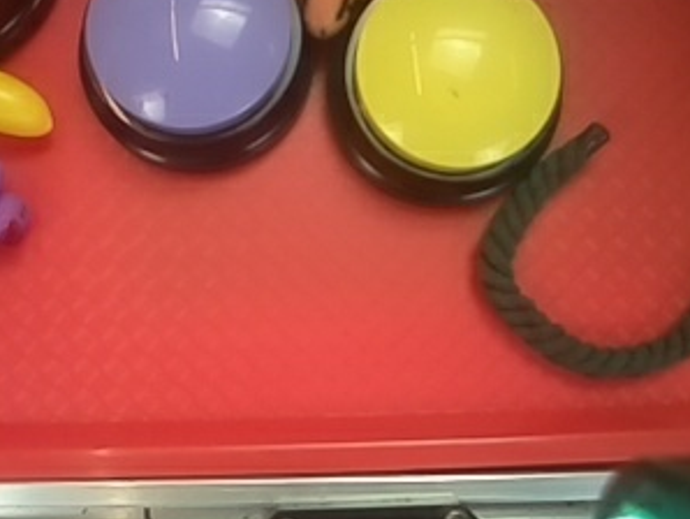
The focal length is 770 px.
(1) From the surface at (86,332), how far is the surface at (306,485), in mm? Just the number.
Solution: 103
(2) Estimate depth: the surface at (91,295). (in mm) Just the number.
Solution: 291
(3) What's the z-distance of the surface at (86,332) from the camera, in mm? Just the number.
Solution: 290
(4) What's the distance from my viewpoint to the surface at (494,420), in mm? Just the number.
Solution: 288
